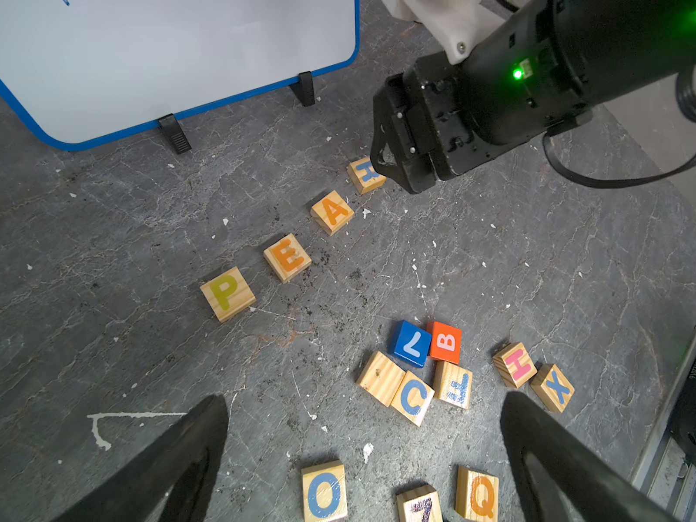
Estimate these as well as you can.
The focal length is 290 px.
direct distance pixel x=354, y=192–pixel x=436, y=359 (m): 0.17
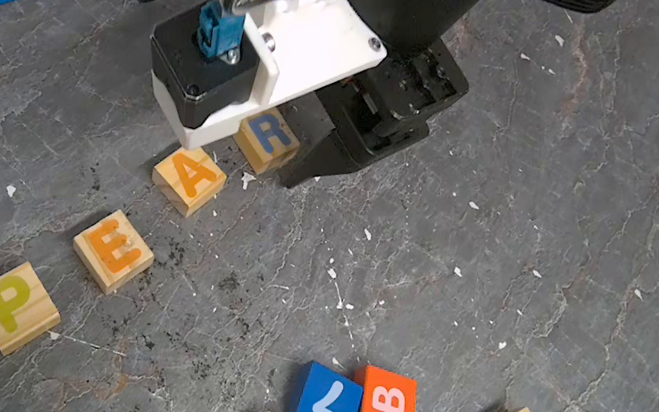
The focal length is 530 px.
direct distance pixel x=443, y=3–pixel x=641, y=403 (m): 0.27
